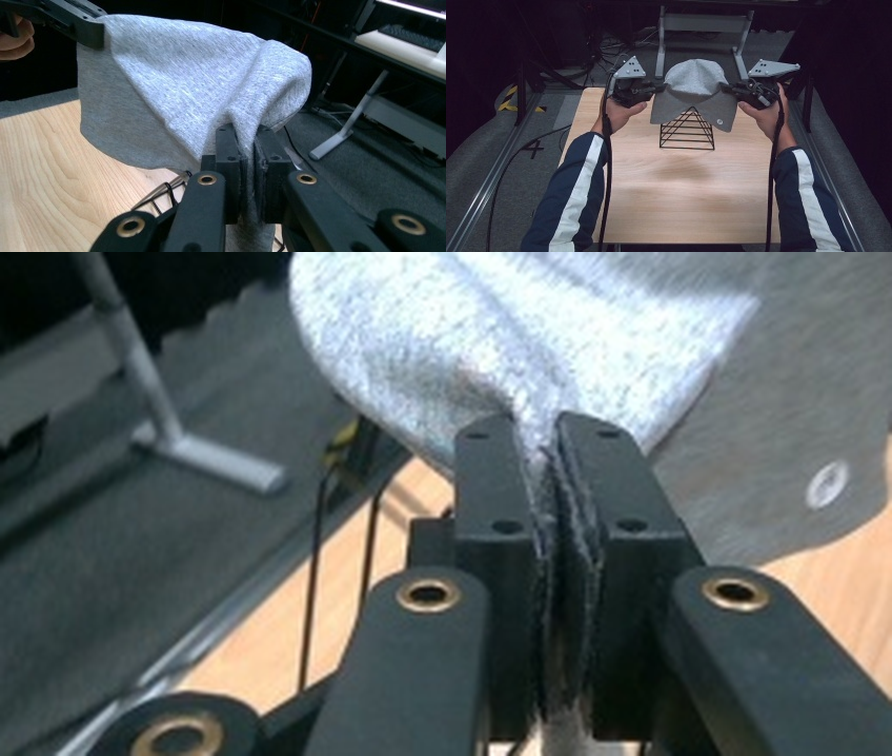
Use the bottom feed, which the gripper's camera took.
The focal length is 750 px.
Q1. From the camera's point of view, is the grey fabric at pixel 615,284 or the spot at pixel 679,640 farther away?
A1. The grey fabric at pixel 615,284.

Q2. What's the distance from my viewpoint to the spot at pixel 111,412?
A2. 211.2 cm.

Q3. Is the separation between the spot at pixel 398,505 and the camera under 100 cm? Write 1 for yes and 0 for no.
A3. 1

